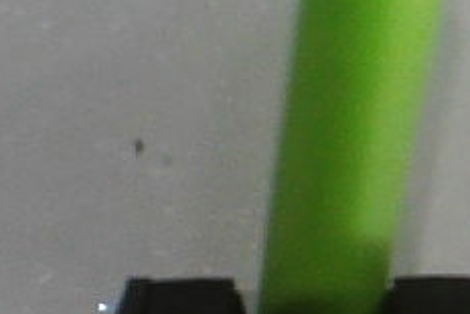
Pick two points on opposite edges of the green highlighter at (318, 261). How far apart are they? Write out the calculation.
Physical size ~ 1.4 cm
Endpoints: (264, 254), (392, 272)
Size in pixels = sqrt((392 - 264)**2 + (272 - 254)**2) = 129 px
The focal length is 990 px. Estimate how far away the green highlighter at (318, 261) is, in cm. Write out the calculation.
Depth = focal length * physical size / size in pixels = 990 * 1.4 / 129 = 10.7 cm
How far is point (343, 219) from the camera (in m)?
0.105
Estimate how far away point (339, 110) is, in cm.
10.3
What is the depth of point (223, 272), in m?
0.126
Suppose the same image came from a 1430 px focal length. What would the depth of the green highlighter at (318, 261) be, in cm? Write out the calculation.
Depth = focal length * physical size / size in pixels = 1430 * 1.4 / 129 = 15.5 cm
